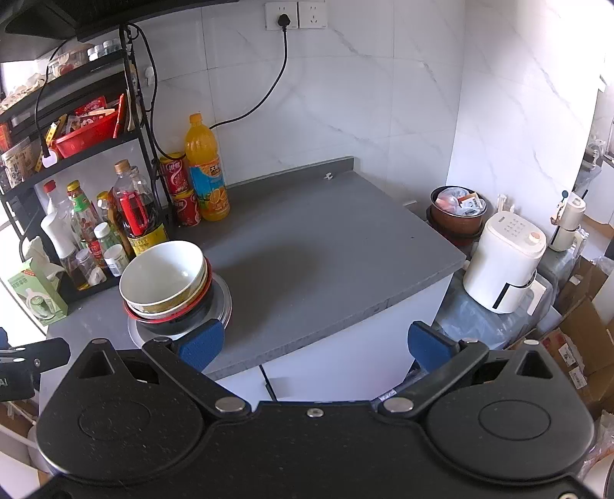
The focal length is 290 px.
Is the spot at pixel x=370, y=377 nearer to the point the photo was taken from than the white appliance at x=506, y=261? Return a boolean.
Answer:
false
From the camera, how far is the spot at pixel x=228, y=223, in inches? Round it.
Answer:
about 28in
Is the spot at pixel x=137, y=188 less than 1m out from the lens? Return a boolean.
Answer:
true
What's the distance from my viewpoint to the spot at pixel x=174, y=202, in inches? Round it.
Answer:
about 26in
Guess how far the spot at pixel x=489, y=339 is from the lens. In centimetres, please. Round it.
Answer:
about 71cm
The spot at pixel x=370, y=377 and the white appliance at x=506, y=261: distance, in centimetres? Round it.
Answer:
about 50cm
